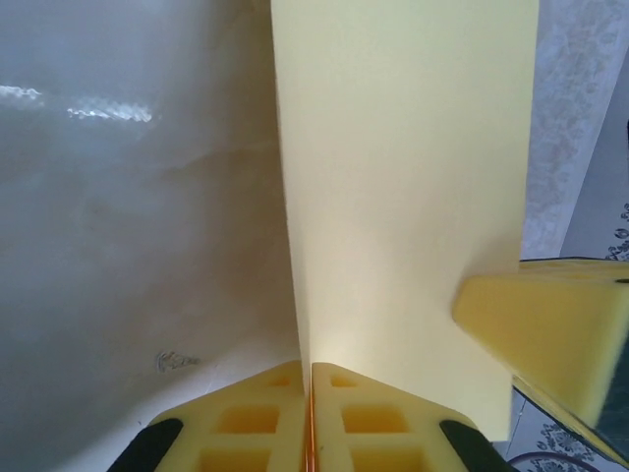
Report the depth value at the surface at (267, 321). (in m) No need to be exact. about 0.11 m
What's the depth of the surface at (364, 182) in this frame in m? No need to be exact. about 0.10 m
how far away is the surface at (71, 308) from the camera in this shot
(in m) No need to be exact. about 0.07 m
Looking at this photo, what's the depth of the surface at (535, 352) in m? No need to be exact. about 0.08 m
